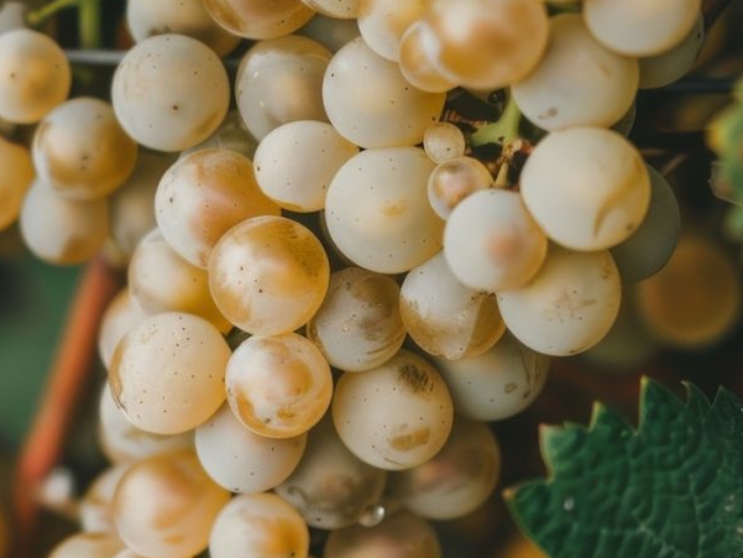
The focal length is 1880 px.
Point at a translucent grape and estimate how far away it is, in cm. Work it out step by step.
Location: (385, 209)
Opposite edges: (375, 147), (393, 274)
Size in pixels = √((393 − 375)² + (274 − 147)²) = 128 px
Physical size ≈ 1.5 cm
Depth = focal length × physical size / size in pixels = 1880 × 1.5 / 128 = 22.0 cm
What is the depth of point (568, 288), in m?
0.217
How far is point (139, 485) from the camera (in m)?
0.241
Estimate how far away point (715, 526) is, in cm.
23.5
